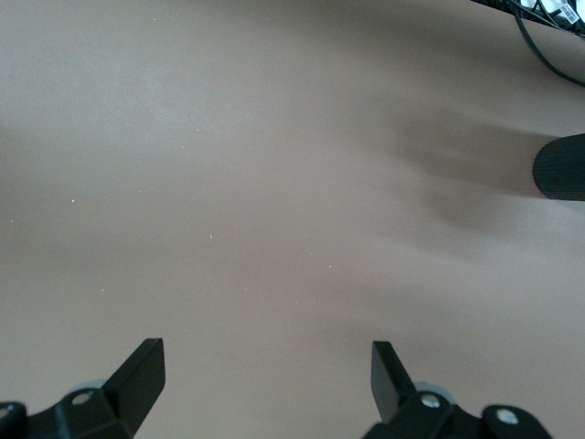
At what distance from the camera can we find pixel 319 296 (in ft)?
1.83

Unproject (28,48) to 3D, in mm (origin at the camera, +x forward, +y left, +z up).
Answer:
(518, 393, 255)

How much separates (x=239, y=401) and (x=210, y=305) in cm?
17.0

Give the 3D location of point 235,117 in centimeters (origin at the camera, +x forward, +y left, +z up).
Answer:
(53.0, 8.9, 15.5)

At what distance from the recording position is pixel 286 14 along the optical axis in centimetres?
51.5

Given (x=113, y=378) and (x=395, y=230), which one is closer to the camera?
(x=113, y=378)

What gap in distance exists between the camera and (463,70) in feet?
1.72

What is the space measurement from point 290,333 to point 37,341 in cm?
40.6

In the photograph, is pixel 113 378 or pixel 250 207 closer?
pixel 113 378

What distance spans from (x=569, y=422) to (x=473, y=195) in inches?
16.33

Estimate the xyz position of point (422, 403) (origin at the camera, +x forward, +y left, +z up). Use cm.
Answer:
(10.3, -3.7, -5.4)

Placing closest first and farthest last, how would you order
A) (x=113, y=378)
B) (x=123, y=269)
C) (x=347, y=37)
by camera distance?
(x=113, y=378) → (x=347, y=37) → (x=123, y=269)

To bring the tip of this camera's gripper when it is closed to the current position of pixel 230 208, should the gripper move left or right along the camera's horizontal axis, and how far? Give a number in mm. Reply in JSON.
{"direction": "left", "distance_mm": 87}

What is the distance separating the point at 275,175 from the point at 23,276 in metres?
0.43

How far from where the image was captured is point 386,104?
1.735 feet

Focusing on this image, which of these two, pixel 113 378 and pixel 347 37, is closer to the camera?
pixel 113 378

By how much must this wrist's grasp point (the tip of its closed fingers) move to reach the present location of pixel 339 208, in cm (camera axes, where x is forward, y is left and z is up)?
(38.0, -7.9, 7.9)

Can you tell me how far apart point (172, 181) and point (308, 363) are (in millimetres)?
359

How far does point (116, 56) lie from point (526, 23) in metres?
0.61

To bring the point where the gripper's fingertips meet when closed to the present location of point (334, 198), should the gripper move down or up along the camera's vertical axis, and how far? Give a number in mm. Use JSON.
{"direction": "up", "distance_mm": 95}

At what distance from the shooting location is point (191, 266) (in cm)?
55.2

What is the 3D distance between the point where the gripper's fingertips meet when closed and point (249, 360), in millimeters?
442

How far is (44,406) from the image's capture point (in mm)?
575

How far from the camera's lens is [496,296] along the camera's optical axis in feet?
1.84

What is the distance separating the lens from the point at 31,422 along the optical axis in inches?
4.04

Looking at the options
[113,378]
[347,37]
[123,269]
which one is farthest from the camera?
[123,269]

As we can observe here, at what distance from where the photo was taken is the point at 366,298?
55.9 cm
